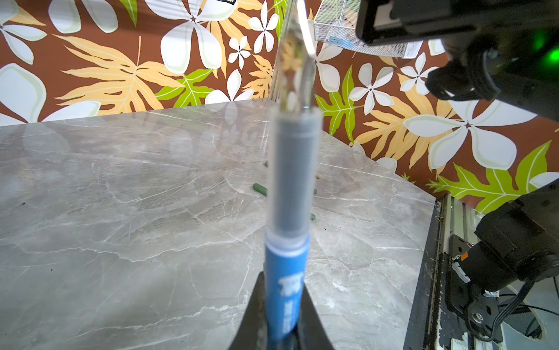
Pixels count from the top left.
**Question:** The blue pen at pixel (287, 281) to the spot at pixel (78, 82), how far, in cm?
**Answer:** The distance is about 59.9 cm.

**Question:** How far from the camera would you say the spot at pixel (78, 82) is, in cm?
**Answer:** 41.7 cm, roughly.

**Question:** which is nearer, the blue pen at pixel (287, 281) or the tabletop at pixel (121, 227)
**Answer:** That's the blue pen.

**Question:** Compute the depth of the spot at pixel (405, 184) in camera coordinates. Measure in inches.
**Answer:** Depth: 22.9 in.

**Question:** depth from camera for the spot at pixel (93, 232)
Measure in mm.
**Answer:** Looks like 267 mm.

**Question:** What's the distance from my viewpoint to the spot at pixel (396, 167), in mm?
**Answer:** 669 mm or so.

